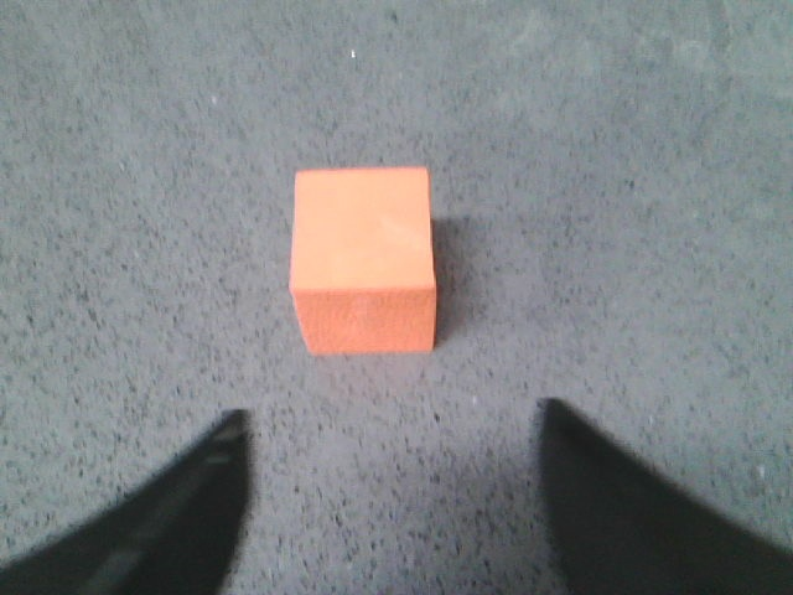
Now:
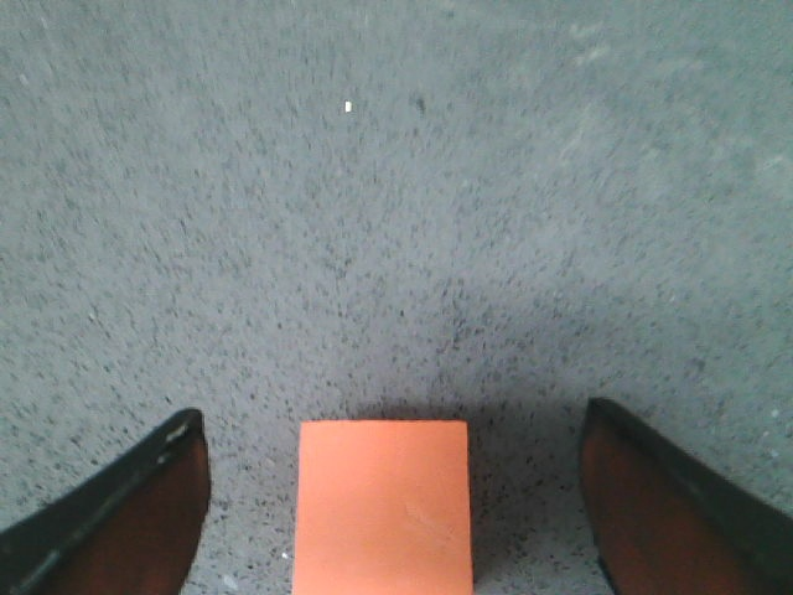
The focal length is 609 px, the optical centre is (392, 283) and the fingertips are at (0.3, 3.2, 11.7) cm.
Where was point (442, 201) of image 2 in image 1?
[413, 82]
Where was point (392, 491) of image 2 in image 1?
[368, 211]
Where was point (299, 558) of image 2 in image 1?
[295, 255]
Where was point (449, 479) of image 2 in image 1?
[413, 201]
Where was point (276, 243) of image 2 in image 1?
[275, 114]
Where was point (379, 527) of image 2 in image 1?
[358, 233]
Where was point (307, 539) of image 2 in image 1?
[302, 243]
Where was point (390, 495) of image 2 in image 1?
[367, 214]
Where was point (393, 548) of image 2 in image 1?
[369, 245]
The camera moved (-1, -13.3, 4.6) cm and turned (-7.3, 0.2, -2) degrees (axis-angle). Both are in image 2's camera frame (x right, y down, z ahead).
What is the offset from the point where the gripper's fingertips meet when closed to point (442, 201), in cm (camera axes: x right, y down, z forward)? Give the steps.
Match in image 1: (413, 82)
Lens distortion: small
With the camera's turn undone = (413, 82) rotated by (7.3, -0.2, 2) degrees = (421, -7)
Disparity in y = -7 - 201 = -208 px
Pixels from centre = -7 - 283 = -290 px
Depth = (focal length * move down - pixels from centre * move ahead) / disparity = (609 * (-13.3) - (-290) * 4.6) / (-208) = (-8099.7 - (-1334)) / (-208) = -6765.7 / (-208) = 32.5 cm
Right of the camera = (x - centre x) * depth / focal length = (442 - 392) * 32.5 / 609 = 2.7 cm
Down from the camera = (y - centre y) * depth / focal length = (201 - 283) * 32.5 / 609 = -4.4 cm
Offset = (right, down, depth) - fingertips = (2.7, -4.4, 32.5) - (0.3, 3.2, 11.7) = (2.4, -7.6, 20.8) cm
Between the fingers? no
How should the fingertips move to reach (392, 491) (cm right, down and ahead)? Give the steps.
Match in image 1: (368, 211)
Lens distortion: small
With the camera's turn undone = (368, 211) rotated by (7.3, -0.2, 2) degrees = (369, 130)
Disparity in y = 130 - 491 = -361 px
Pixels from centre = 130 - 283 = -153 px
Depth = (focal length * move down - pixels from centre * move ahead) / disparity = (609 * (-13.3) - (-153) * 4.6) / (-361) = (-8099.7 - (-703.8)) / (-361) = -7395.9 / (-361) = 20.5 cm
Right of the camera = (x - centre x) * depth / focal length = (392 - 392) * 20.5 / 609 = 0.0 cm
Down from the camera = (y - centre y) * depth / focal length = (491 - 283) * 20.5 / 609 = 7.0 cm
Offset = (right, down, depth) - fingertips = (0.0, 7.0, 20.5) - (0.3, 3.2, 11.7) = (-0.3, 3.8, 8.8) cm
Between the fingers? no
